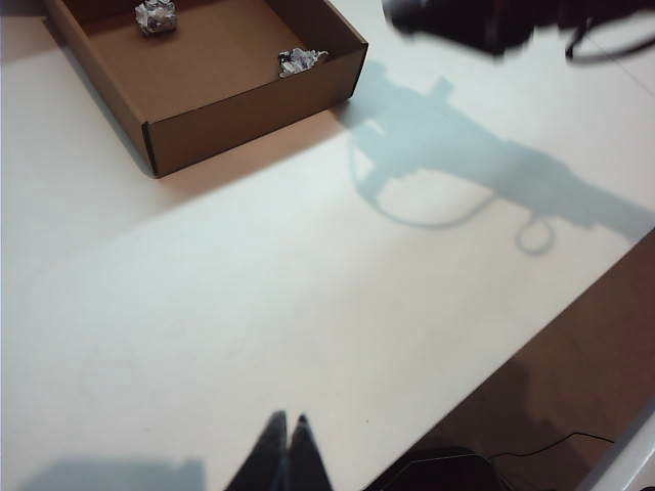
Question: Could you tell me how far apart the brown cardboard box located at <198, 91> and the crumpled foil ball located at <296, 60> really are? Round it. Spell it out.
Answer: Ten centimetres

